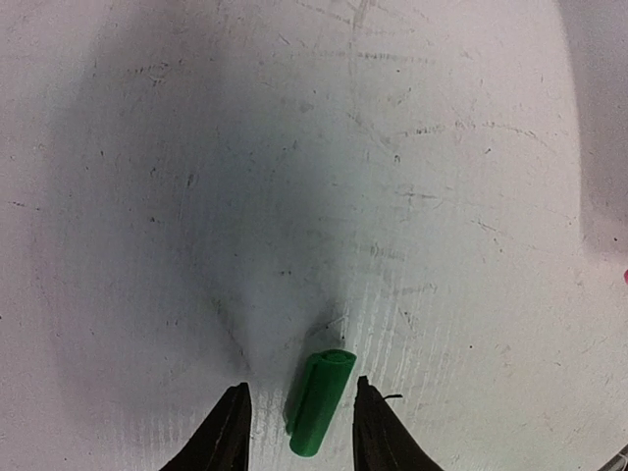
(1) sideways move needed to align with the green cap in metres?
Solution: Around 0.004 m right.
